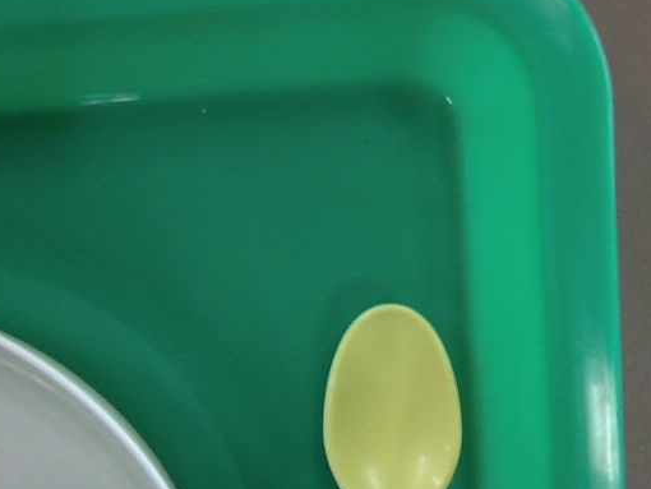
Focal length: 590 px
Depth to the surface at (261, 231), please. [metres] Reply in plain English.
I'd say 0.148 m.
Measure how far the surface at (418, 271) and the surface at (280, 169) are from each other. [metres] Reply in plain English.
That's roughly 0.043 m.
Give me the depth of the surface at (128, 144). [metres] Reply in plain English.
That's 0.147 m.
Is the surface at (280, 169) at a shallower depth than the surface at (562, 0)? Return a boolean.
false
